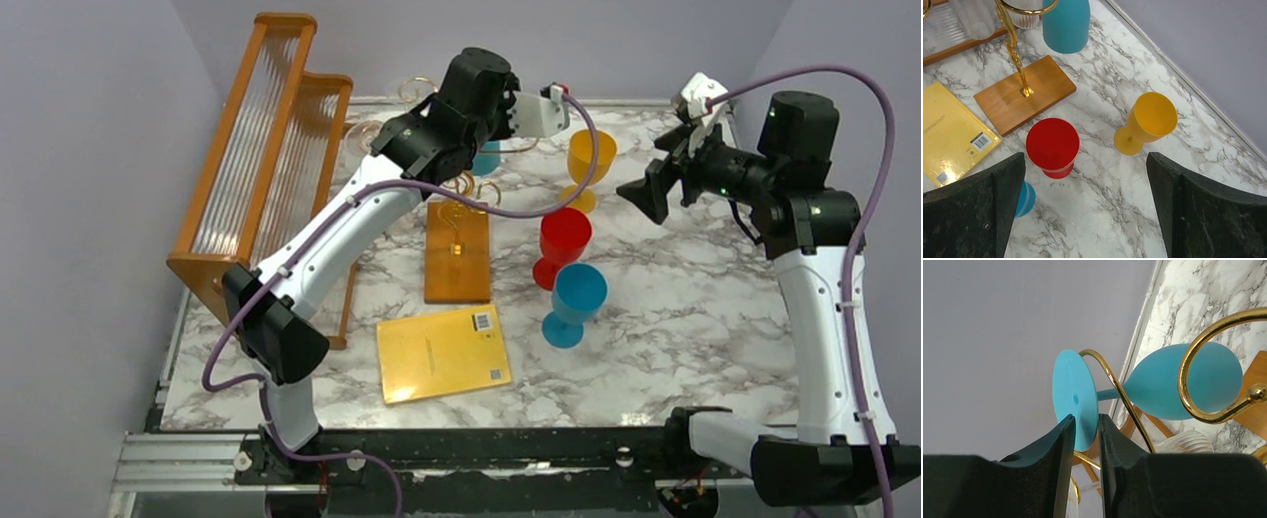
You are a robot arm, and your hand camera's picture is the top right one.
(1) The bowl @ (1065,24), left of the hand or right of it?
Solution: Should be left.
(2) Along the gripper's pointing direction, would the bowl @ (1065,24) lie beyond a 12 centimetres advance? True or false?
Solution: True.
